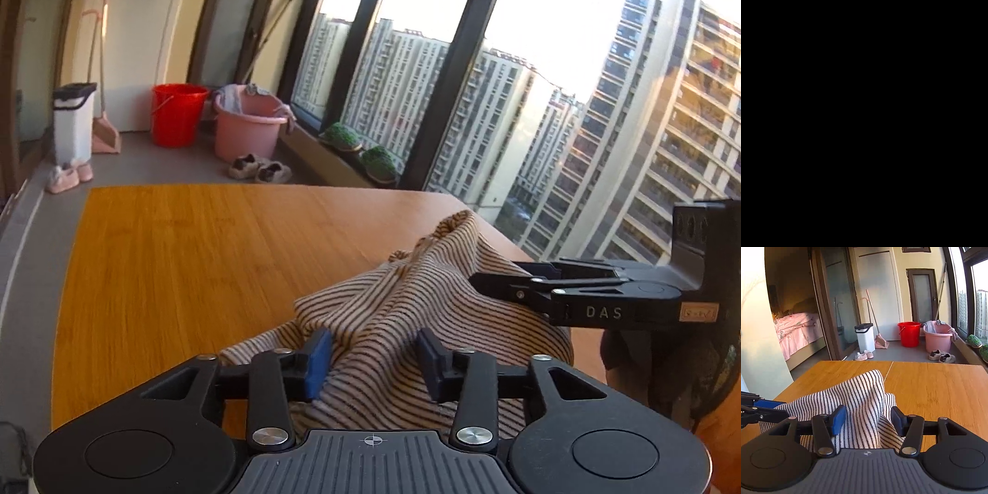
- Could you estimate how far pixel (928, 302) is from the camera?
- 1.82 m
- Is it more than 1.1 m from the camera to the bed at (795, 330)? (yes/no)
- yes
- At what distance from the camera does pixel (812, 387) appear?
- 0.35 m
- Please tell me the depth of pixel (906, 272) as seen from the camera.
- 1.68 m
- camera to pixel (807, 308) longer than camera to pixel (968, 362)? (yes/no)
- yes
